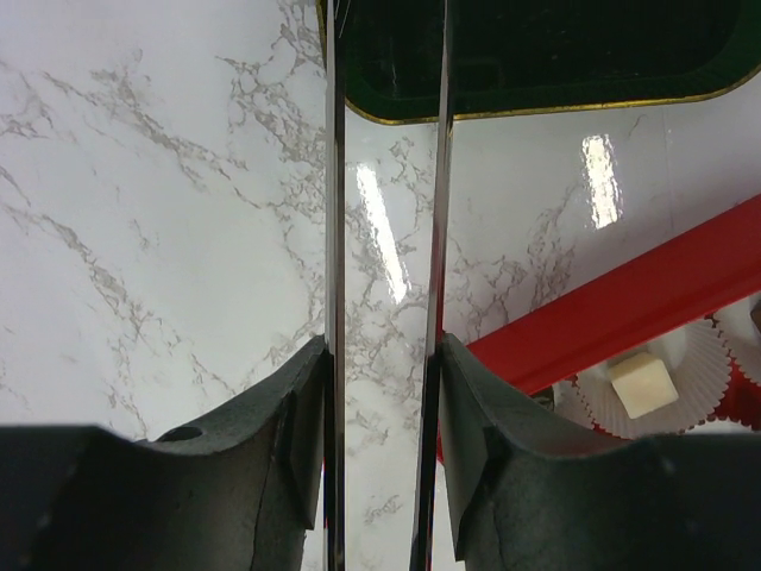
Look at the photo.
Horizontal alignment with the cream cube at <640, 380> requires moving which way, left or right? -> right
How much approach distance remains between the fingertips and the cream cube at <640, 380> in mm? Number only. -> 35
